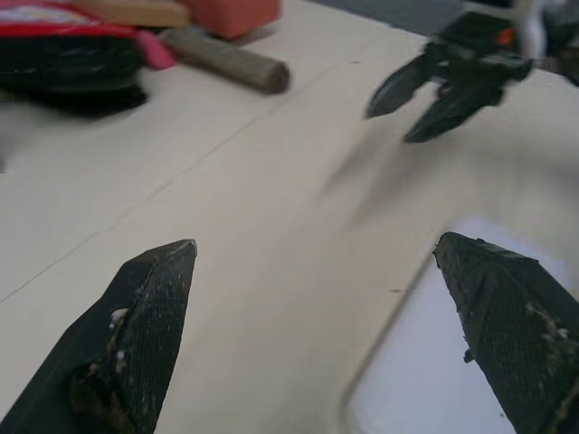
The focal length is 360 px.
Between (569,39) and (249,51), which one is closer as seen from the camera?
(569,39)

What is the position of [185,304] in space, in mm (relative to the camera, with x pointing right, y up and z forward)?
(-26, -21, 90)

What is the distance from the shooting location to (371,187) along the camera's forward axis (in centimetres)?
33.2

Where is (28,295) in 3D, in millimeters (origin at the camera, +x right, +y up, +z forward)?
(-180, -51, 245)

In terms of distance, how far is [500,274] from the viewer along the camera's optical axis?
0.07 metres

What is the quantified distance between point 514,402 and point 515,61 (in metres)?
0.25

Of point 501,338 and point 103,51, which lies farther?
point 103,51

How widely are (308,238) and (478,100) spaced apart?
6.16 inches

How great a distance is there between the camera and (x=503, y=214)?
321 millimetres

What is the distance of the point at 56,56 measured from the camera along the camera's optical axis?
1.102 feet

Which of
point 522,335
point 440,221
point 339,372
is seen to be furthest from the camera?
point 440,221

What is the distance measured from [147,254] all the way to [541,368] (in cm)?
8.2

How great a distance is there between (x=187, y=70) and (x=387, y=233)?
1.139 feet

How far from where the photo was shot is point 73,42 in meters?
0.33

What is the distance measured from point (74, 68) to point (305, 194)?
25.7 centimetres

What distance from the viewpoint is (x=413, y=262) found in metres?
0.28

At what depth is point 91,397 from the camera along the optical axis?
5.5cm

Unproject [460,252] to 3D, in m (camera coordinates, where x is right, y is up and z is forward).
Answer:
(0.043, -0.008, 0.089)

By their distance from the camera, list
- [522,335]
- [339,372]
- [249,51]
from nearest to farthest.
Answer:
[522,335]
[339,372]
[249,51]

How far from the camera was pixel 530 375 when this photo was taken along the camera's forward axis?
64 millimetres

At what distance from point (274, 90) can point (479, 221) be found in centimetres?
28.2

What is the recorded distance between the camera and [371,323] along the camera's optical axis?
244mm
